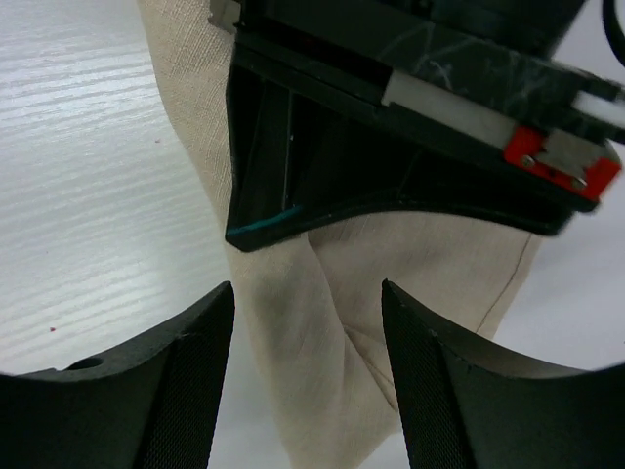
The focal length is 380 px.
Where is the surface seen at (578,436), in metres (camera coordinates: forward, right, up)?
(0.045, 0.032, -0.024)

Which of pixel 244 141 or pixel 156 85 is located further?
pixel 156 85

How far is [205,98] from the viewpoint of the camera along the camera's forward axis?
166 mm

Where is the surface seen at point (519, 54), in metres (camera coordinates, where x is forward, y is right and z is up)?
(0.070, 0.039, 0.034)

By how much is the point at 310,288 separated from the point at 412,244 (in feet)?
0.222

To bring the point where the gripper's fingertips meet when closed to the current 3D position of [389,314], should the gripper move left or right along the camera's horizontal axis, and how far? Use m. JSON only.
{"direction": "right", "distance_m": 0.030}

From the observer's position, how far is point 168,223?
178 millimetres

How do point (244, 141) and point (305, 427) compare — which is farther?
point (305, 427)

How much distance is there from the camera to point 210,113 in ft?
0.549

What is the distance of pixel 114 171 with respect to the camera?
0.555 ft

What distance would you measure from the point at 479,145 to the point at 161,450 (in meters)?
0.094

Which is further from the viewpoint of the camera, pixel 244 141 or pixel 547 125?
pixel 244 141

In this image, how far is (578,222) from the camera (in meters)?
0.238

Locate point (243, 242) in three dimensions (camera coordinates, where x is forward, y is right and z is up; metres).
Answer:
(0.157, -0.028, -0.003)

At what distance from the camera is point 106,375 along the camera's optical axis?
0.066m

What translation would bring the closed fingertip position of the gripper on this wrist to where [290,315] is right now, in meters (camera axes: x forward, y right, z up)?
(0.028, -0.007, -0.016)

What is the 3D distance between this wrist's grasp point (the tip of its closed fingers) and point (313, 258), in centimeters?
3.2

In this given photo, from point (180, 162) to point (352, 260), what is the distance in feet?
0.322

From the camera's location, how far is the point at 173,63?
0.532 feet

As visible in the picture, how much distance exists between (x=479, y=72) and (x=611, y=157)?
1.17 inches

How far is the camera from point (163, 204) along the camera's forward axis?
176mm

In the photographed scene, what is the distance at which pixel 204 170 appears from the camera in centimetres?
17.6

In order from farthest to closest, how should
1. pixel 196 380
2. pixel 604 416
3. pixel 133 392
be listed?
pixel 196 380, pixel 133 392, pixel 604 416

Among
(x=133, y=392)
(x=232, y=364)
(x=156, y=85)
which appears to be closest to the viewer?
(x=133, y=392)

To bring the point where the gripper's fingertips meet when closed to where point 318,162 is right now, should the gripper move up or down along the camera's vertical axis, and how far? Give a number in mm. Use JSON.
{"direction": "up", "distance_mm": 44}

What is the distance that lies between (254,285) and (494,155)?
0.379ft

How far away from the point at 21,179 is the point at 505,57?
0.183 m
